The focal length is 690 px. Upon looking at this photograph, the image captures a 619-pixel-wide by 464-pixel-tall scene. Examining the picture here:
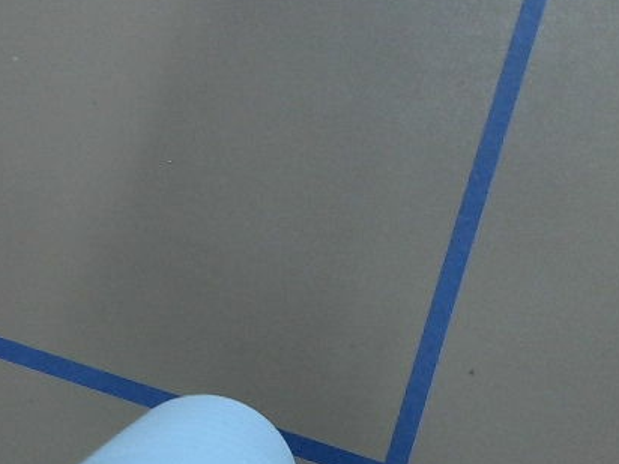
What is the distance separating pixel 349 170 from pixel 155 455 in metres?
0.198

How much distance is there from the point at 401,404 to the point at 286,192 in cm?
11.1

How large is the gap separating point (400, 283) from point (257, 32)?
5.36 inches

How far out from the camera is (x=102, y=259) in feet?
1.082

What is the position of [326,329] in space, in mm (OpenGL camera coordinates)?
(8, -46, -324)

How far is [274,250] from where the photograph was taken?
0.326 m

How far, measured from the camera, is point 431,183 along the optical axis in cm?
32.4

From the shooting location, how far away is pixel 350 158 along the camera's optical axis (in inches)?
12.84

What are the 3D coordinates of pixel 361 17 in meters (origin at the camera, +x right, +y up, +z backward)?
(0.024, 0.100, -0.328)

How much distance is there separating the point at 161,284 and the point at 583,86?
21.4 centimetres

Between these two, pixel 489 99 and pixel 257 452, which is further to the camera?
pixel 489 99

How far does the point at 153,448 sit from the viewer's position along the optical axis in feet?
0.511

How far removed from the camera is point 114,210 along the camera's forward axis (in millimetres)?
330

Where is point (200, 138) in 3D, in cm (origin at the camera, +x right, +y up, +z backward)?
(-5.2, 4.5, -33.0)

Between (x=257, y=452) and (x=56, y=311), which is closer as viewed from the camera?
(x=257, y=452)

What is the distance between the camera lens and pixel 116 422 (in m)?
0.327

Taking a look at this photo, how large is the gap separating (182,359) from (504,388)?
0.487ft

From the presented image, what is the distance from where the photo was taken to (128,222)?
330 mm

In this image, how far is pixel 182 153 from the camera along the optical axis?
0.330m

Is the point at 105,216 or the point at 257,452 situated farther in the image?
the point at 105,216

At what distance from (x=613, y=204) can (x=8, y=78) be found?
0.292m
